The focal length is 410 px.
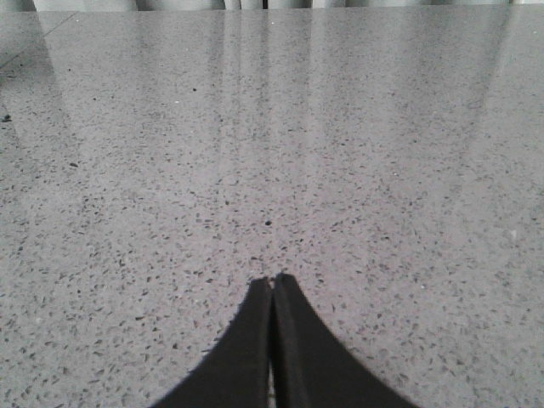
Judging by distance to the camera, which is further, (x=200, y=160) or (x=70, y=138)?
(x=70, y=138)

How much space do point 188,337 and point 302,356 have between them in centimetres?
9.1

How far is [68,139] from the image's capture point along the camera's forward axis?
0.272 metres

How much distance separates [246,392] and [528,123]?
0.956 feet

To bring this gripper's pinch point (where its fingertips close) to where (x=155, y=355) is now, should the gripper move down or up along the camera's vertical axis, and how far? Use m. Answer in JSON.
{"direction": "down", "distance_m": 0.025}

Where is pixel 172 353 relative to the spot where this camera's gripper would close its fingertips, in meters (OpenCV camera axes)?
(-0.037, 0.024, 0.032)

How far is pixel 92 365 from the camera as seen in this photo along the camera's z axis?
14.6cm

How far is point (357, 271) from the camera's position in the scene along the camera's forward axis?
179mm

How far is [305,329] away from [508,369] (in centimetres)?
9.9

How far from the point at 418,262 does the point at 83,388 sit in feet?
0.453

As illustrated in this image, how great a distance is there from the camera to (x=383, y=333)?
0.507 feet

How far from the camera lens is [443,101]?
314mm

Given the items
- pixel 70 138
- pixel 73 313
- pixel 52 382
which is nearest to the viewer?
pixel 52 382

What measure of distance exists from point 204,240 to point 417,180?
12.2 cm

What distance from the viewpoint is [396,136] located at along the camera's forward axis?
0.273m

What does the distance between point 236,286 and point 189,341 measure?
1.17 inches

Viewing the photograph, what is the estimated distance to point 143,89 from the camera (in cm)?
33.7

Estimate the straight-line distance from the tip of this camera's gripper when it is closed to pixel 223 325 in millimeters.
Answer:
49

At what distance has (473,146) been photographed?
26.1 centimetres

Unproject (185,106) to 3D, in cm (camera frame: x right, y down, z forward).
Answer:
(-6.7, -6.6, 31.1)

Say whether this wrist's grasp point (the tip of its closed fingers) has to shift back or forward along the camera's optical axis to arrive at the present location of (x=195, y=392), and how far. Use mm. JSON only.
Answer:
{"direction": "back", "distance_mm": 52}

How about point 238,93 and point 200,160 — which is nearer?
point 200,160

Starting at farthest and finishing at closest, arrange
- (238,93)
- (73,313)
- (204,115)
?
(238,93)
(204,115)
(73,313)

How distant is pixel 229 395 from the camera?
0.208ft

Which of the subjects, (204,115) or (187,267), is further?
(204,115)

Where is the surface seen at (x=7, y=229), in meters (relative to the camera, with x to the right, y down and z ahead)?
(-0.129, 0.016, 0.201)

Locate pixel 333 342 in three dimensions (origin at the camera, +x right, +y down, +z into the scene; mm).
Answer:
(11, 28, 80)
